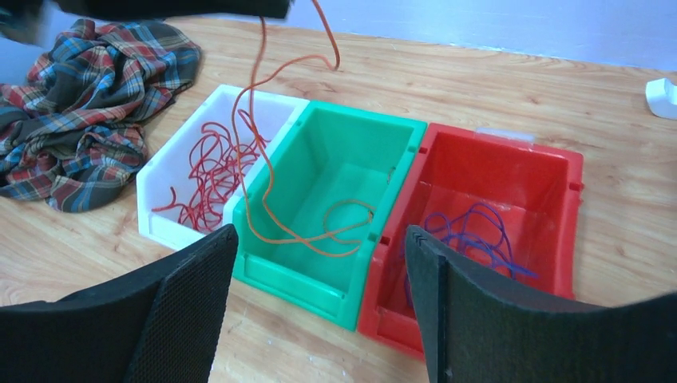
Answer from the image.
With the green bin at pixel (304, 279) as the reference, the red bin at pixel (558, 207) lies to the right in the picture.
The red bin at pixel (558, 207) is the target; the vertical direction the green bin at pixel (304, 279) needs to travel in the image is up.
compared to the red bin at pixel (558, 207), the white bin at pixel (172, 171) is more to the left in this shot.
